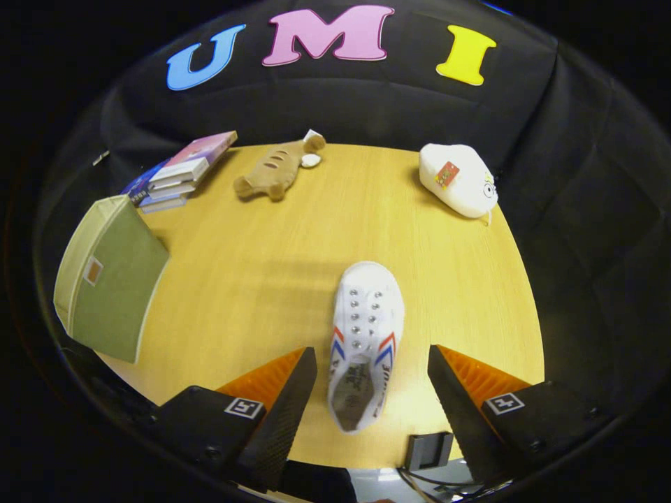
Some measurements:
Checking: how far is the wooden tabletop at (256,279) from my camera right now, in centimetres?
33.6 centimetres.
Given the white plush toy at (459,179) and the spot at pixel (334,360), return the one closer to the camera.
The spot at pixel (334,360).
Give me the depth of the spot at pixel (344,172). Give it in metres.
0.531 metres.
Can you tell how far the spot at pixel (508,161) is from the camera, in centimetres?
62.8 centimetres.
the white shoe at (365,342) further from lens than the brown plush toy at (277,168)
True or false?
False.
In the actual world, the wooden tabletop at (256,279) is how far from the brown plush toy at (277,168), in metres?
0.266 metres.
